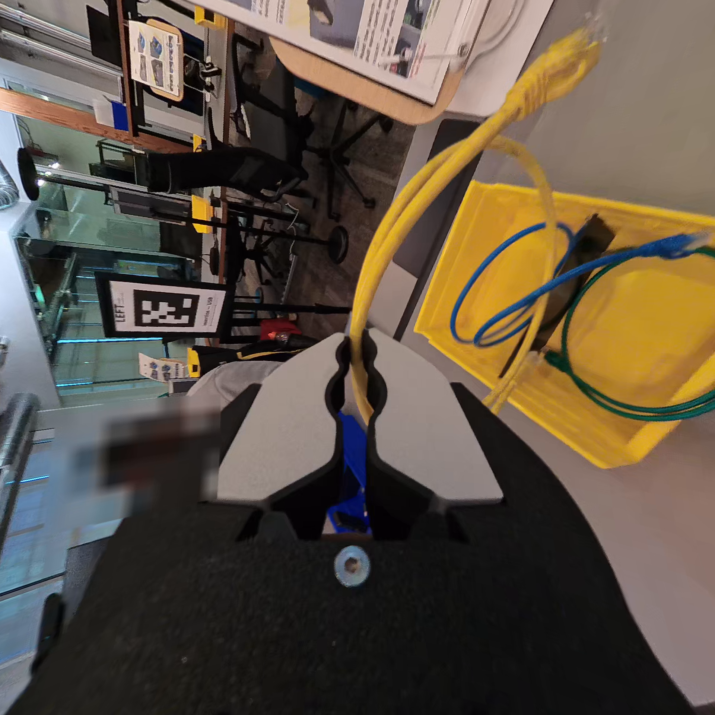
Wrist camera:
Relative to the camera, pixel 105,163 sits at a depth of 4.396 m.
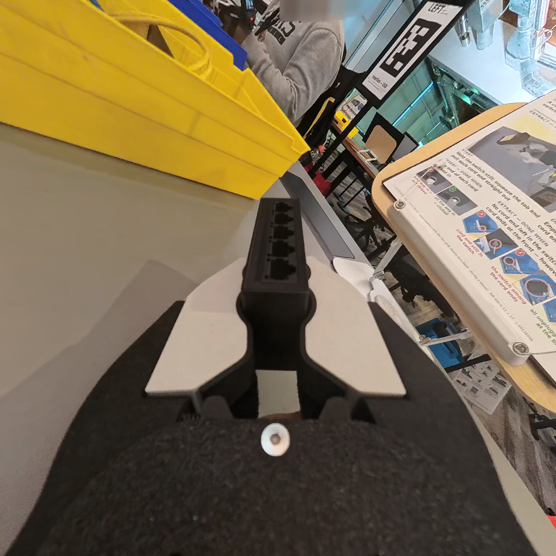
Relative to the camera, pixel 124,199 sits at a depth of 0.203 m.
